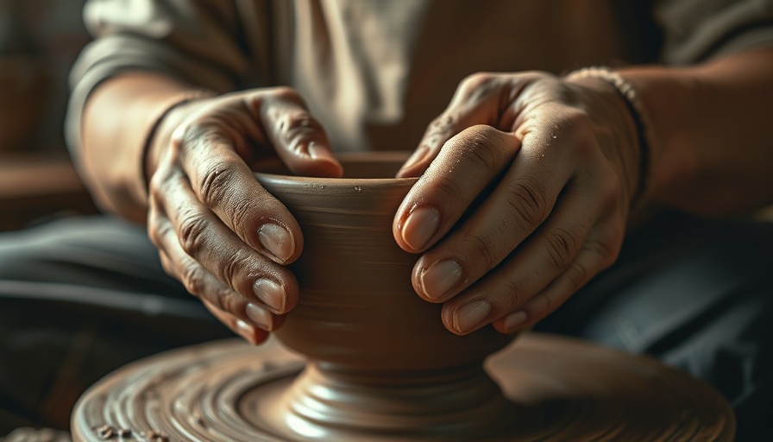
Input: Which is the more distant of the spot at (346, 375) and the spot at (515, 6)?
Output: the spot at (515, 6)
Input: distance the beaded bracelet at pixel (634, 115) and the spot at (515, 6)
Report lengths in centimetres. Roughly is fine.
Output: 17 cm
Input: What distance separates the spot at (346, 375) from the spot at (651, 140) (centimetres)? Roughly is fine.
Output: 18 cm
Input: What depth would a depth sensor at the camera report for the spot at (692, 348) (centimetres)? Roughly is fine.
Output: 66 cm
Input: distance from camera to the beaded bracelet at pixel (634, 115) (centimetres)? Roughly is fine.
Output: 60 cm
Input: I'm checking: the spot at (651, 140) further than 100 cm from the camera? Return a boolean.
Output: false
